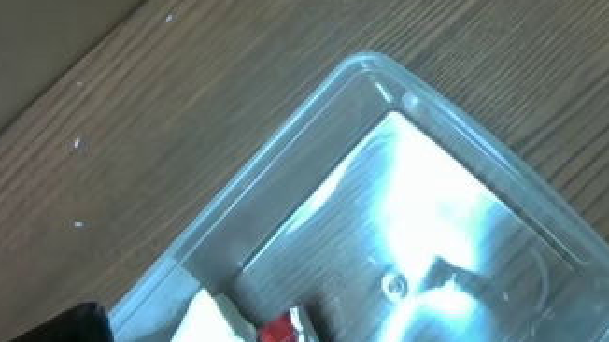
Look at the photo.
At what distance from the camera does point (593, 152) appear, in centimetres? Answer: Point (593, 152) sits about 35.2 cm away.
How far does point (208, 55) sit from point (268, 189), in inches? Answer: Around 4.9 in, point to point.
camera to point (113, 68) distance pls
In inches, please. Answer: 17.8 in or so.
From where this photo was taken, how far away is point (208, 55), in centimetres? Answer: About 43.3 cm.
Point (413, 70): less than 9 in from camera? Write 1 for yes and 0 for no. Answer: 0
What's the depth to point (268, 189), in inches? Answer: Maybe 14.2 in.
